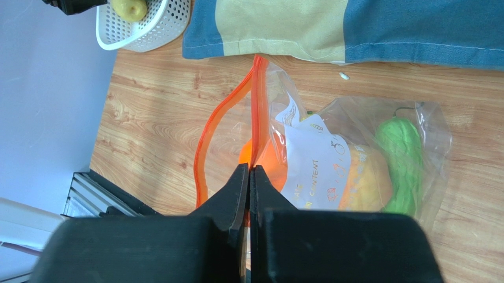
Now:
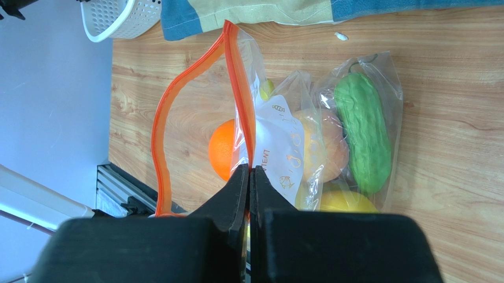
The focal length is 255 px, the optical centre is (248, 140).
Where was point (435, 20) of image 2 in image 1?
[418, 74]
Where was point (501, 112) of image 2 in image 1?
[465, 148]
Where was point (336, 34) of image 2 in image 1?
[340, 74]
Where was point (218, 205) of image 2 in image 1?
on the gripper
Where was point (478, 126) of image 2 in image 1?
[449, 157]
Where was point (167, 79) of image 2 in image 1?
[173, 94]
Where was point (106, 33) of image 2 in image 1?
[121, 43]
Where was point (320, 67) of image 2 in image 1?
[324, 99]
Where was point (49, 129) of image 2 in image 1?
[32, 127]
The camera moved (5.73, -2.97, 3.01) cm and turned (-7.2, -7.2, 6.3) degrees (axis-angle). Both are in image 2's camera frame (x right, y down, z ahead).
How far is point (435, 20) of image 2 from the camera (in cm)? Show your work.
In image 1: (418, 74)
Lens distortion: small
With the camera's turn undone = (418, 74) rotated by (7.2, 7.2, -6.3) degrees = (467, 6)
Shift in x = 467 − 435 = 32 px
Pixels from centre = 467 − 248 = 219 px
Depth = (focal length × move right − pixels from centre × move ahead) ÷ shift = (255 × 5.73 − 219 × 3.01) ÷ 32 = (1461.15 − 659.19) ÷ 32 = 801.96 ÷ 32 = 25.1 cm
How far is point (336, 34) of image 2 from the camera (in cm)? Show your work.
In image 1: (340, 74)
Lens distortion: small
With the camera's turn undone = (340, 74) rotated by (7.2, 7.2, -6.3) degrees = (373, 21)
Shift in x = 373 − 336 = 37 px
Pixels from centre = 373 − 248 = 125 px
Depth = (focal length × move right − pixels from centre × move ahead) ÷ shift = (255 × 5.73 − 125 × 3.01) ÷ 37 = (1461.15 − 376.25) ÷ 37 = 1084.9 ÷ 37 = 29.3 cm
